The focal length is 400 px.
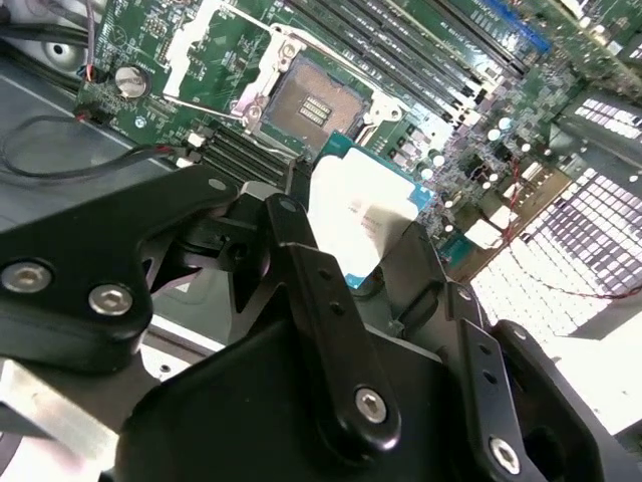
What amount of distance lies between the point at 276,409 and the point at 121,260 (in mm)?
39

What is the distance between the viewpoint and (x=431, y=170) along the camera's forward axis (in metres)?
0.292

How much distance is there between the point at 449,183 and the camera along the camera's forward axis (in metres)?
0.299

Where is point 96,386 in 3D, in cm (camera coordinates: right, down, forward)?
(-3.5, 2.3, 6.2)

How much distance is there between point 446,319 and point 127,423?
8.1 cm

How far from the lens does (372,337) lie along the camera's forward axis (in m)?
0.089

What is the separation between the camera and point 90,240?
0.241 feet

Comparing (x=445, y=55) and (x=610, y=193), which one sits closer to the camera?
(x=610, y=193)

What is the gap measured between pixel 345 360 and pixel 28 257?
2.19 inches

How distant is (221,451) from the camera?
55 millimetres

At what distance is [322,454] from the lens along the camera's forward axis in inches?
2.36

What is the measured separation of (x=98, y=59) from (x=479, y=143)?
26.6 cm

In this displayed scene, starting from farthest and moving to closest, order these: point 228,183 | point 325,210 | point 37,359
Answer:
point 325,210 > point 228,183 > point 37,359

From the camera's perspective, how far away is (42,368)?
61 mm

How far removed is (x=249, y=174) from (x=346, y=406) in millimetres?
249

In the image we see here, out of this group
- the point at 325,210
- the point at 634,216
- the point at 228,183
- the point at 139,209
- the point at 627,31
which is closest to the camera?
the point at 139,209

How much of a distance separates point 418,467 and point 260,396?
1.14 inches

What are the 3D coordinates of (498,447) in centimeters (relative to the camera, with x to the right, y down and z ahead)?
(3.1, 3.6, 6.8)

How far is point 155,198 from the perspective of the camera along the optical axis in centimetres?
9.2

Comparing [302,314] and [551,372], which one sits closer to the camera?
[302,314]

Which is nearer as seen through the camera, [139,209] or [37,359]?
[37,359]

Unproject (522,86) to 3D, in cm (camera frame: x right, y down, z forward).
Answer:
(13.5, -10.1, 26.3)

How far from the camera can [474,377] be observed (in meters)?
0.082
